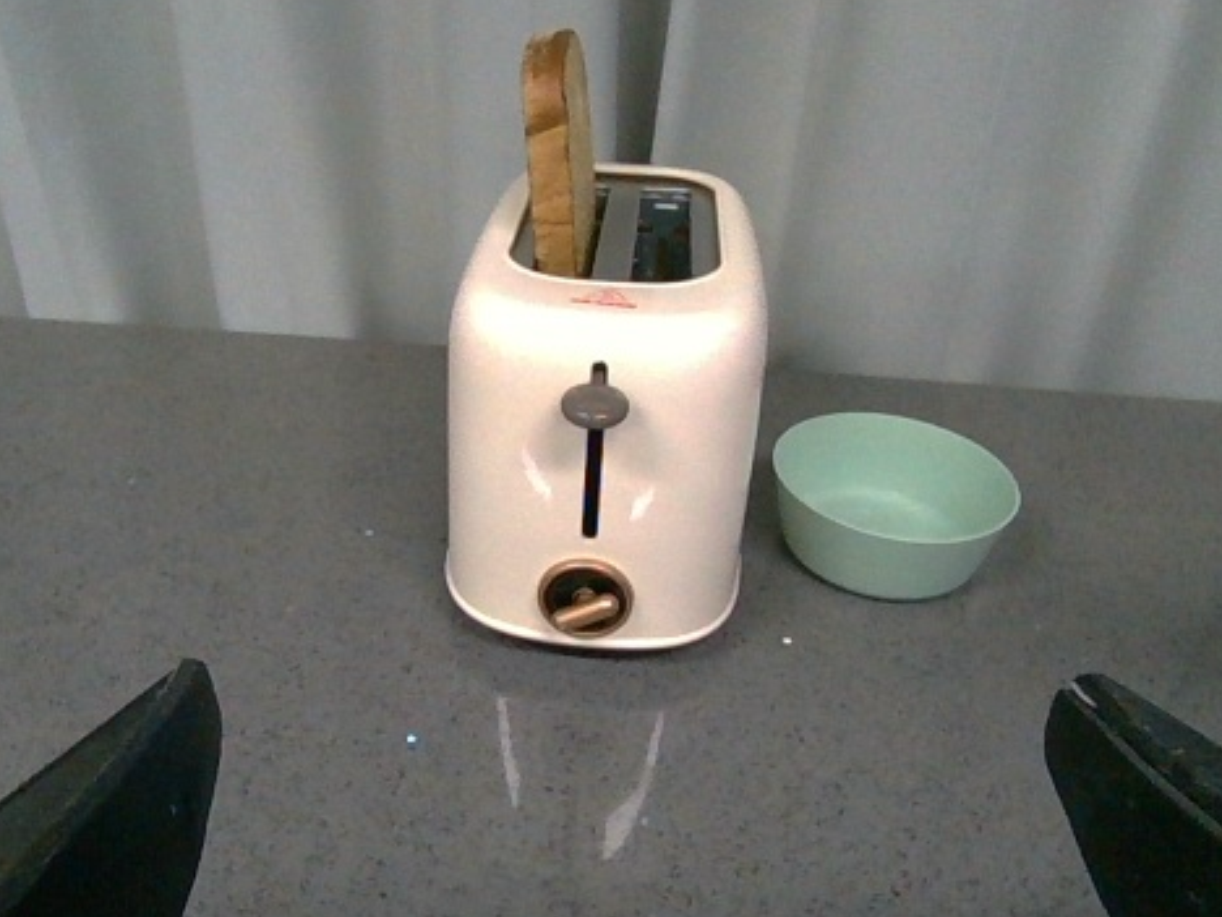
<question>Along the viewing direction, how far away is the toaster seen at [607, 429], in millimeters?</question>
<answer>The camera is 386 mm from the toaster seen at [607, 429].</answer>
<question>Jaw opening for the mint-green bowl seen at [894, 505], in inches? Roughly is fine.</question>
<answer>Approximately 4 in.</answer>
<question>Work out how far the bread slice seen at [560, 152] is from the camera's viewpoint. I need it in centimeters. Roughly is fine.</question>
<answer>The camera is 41 cm from the bread slice seen at [560, 152].</answer>
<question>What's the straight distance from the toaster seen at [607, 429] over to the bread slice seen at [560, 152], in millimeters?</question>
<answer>Close to 117 mm.</answer>
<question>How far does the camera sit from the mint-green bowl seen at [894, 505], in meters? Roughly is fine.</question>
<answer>That's 0.57 m.</answer>
